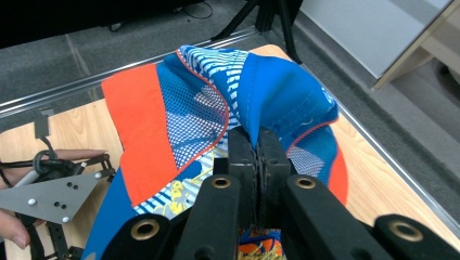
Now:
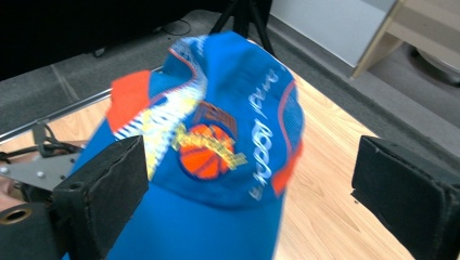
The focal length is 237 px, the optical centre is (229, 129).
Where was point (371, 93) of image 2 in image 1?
[390, 108]
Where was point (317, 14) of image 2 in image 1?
[348, 16]
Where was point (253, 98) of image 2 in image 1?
hidden
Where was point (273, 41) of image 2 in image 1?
[297, 38]
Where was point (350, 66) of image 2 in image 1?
[374, 77]
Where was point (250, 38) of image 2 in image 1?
[272, 31]
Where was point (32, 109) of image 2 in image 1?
[41, 79]
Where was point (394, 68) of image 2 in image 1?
[419, 84]
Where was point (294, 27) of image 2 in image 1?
[321, 26]
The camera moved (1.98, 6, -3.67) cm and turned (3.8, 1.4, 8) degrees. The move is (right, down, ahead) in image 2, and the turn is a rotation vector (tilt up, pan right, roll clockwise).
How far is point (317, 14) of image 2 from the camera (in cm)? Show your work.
In image 1: (348, 16)
Lens distortion: small
With the camera's turn undone = (348, 16) rotated by (-3.8, -1.4, -8) degrees = (322, 22)
Disparity in y = 22 - 14 = 8 px, too small to triangulate
Depth by eye: about 145.0 cm
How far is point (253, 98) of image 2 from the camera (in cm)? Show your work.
In image 1: hidden, so can't triangulate
Depth by eye: about 17.7 cm
